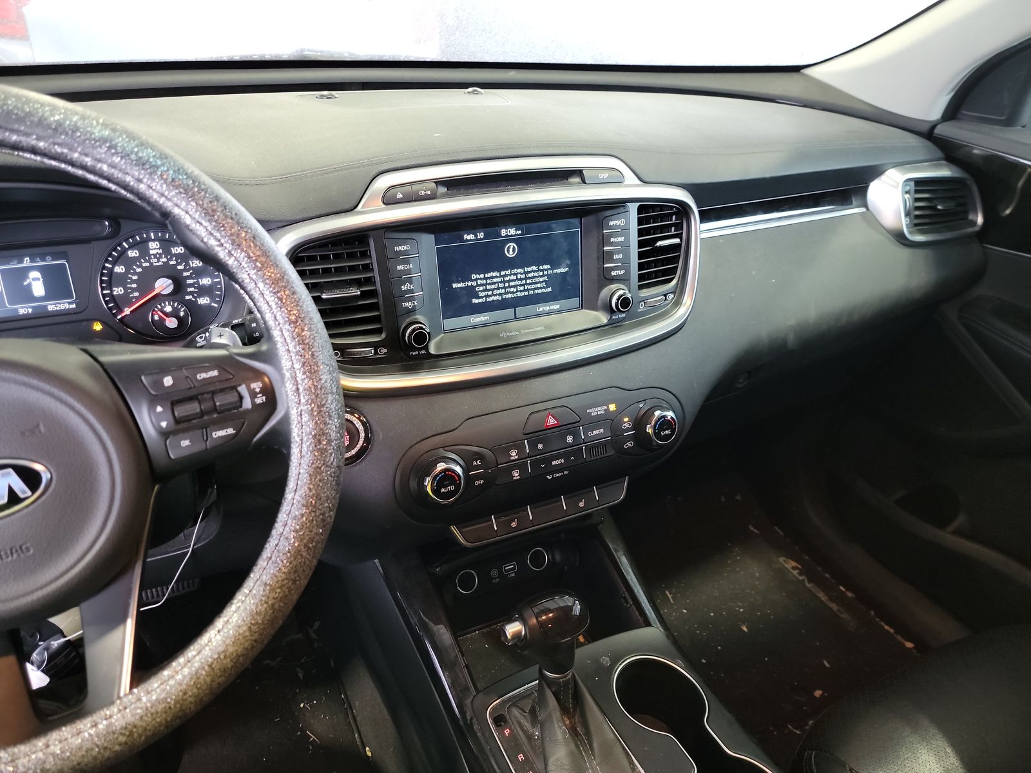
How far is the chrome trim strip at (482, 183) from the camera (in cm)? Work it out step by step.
Endpoints: (362, 194), (629, 169)
Physical size ≈ 24.7 cm
Size in pixels = √((629 − 362)² + (194 − 169)²) = 268 px
Focal length ≈ 710 px
Depth = focal length × physical size / size in pixels = 710 × 24.7 / 268 = 65.4 cm
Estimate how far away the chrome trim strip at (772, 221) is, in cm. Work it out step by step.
Endpoints: (699, 232), (864, 206)
Physical size ≈ 20.1 cm
Size in pixels = √((864 − 699)² + (232 − 206)²) = 167 px
Depth = focal length × physical size / size in pixels = 710 × 20.1 / 167 = 85.5 cm
